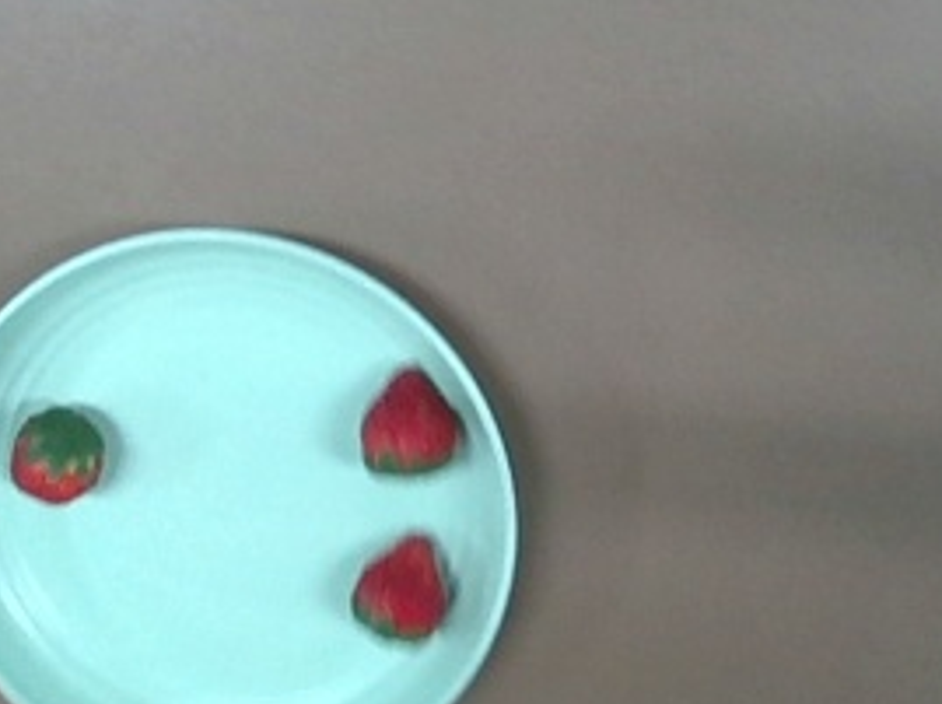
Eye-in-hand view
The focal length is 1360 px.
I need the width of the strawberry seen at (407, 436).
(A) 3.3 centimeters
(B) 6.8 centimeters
(A)
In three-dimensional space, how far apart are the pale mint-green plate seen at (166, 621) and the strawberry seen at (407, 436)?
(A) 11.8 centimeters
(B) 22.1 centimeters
(A)
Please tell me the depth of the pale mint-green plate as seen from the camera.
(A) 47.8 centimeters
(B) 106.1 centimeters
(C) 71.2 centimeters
(A)
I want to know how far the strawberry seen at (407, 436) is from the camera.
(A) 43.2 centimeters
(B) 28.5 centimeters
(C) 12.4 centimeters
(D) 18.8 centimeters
(A)
